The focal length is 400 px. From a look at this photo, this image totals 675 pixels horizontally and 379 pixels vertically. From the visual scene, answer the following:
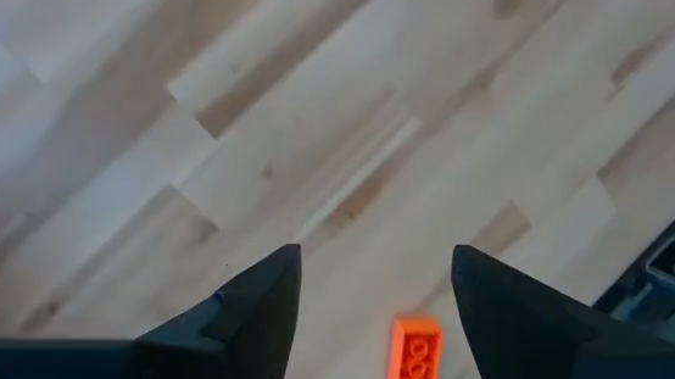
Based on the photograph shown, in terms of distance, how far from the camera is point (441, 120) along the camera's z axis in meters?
0.28

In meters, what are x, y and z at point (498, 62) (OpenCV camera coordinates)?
(0.117, -0.092, 0.284)

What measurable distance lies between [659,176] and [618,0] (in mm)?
150

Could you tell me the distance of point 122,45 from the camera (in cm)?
23.1

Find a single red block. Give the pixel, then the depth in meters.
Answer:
[414, 362], 0.287 meters

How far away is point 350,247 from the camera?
10.97 inches

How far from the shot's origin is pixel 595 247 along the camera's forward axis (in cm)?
32.5

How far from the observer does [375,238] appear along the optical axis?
28.2 centimetres

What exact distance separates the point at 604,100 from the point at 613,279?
155mm

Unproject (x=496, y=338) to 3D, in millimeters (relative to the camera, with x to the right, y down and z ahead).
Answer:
(34, 32, 83)

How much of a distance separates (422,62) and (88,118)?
21.2cm

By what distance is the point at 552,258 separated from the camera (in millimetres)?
318

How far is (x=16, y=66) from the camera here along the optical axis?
8.70 inches

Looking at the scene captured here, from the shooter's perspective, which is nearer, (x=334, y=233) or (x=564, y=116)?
(x=334, y=233)

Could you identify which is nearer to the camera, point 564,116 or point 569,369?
point 569,369

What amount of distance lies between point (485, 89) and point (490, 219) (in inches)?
3.85

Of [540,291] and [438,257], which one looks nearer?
[540,291]

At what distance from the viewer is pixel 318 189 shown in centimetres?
26.8
